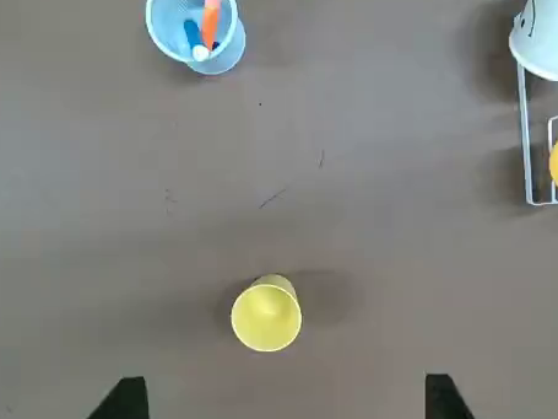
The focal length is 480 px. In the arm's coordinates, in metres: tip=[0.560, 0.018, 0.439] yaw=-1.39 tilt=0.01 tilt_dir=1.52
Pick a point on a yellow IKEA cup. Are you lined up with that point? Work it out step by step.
Yellow IKEA cup: pixel (267, 312)
Going straight down, the gripper lands at: (316, 216)
Offset right in the image ≈ -0.060 m
Offset up in the image ≈ -0.116 m
Image right, in the arm's axes = (cos(yaw), sin(yaw)) = (cos(-1.39), sin(-1.39)) = (0.180, -0.984)
Image up, in the arm's axes = (-sin(yaw), cos(yaw)) = (0.984, 0.180)
Move = offset right × image right + offset up × image up = -0.060 × (0.180, -0.984) + (-0.116) × (0.984, 0.180) = (-0.125, 0.038) m
Goal = tip + move = (0.560, 0.018) + (-0.125, 0.038) = (0.435, 0.056) m
Length of the move = √((-0.125)² + 0.038²) = 0.131 m
Lined up (within 0.02 m)? 0.131 ≥ 0.02, so no
